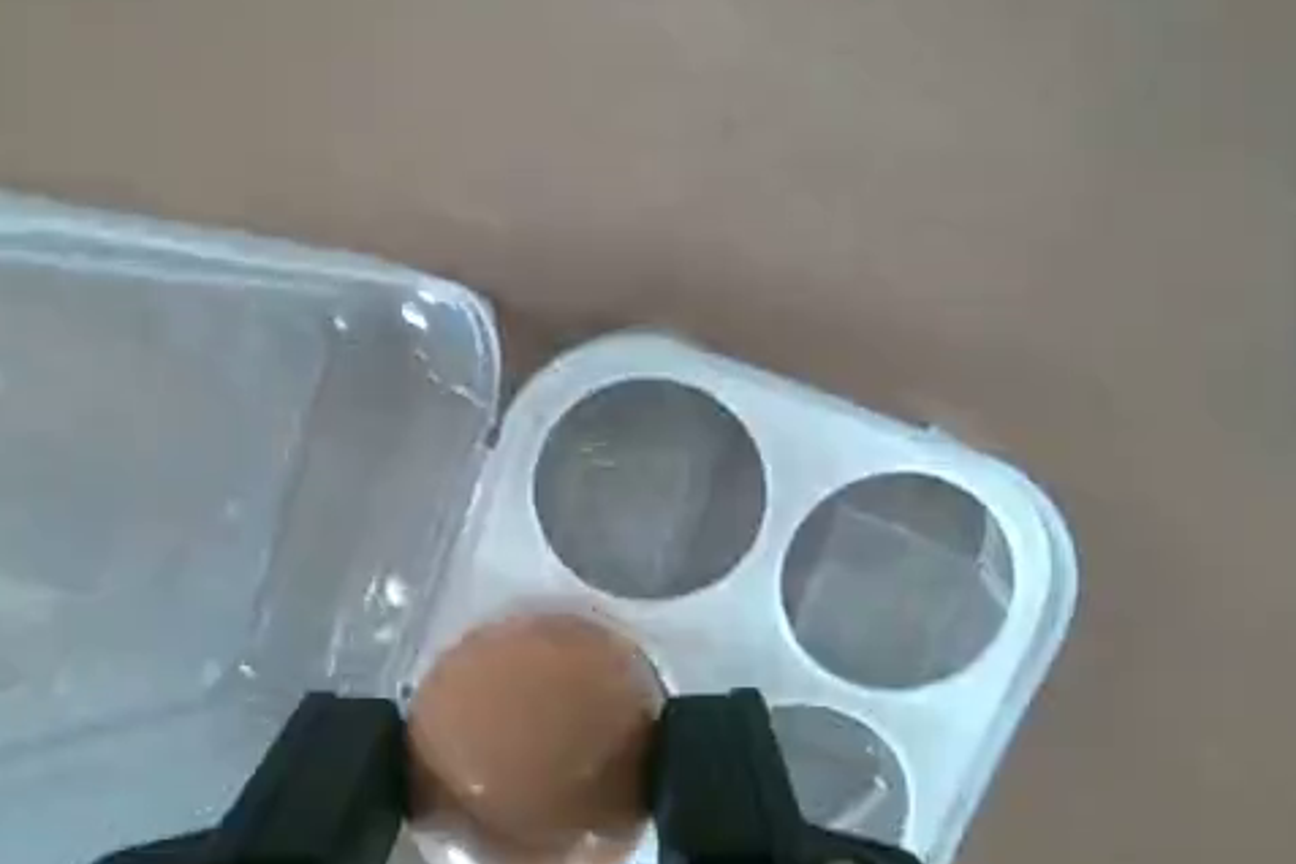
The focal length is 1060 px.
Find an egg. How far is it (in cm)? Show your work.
Position in the image: (528, 721)
Edges: (410, 741), (644, 774)
Span in the image = √((644 - 410)² + (774 - 741)²) = 236 px
Real span ≈ 2.9 cm
Depth = focal length · real span / span in the image = 1060 · 2.9 / 236 = 13.0 cm
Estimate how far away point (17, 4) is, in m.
0.204
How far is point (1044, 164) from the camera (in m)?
0.200
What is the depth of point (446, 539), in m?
0.188
